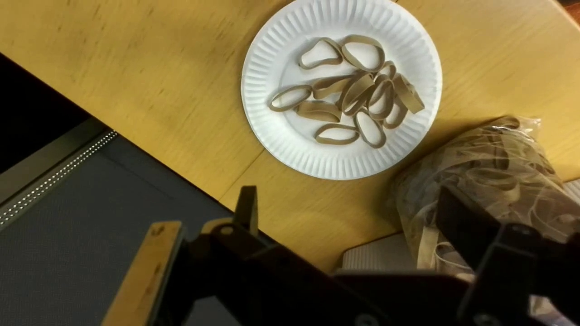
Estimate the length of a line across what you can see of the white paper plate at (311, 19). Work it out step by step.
True size ≈ 22.8 cm
Opposite edges: (241, 89), (441, 89)
Apparent size = 441 - 241 = 200 px
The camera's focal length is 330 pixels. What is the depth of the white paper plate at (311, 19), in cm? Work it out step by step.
Depth = focal length · true size / apparent size = 330 · 22.8 / 200 = 37.6 cm
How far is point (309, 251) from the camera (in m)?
0.547
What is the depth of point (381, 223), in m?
0.488
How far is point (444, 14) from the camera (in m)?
0.330
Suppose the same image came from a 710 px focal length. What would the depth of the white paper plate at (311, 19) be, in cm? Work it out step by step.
Depth = focal length · true size / apparent size = 710 · 22.8 / 200 = 80.9 cm
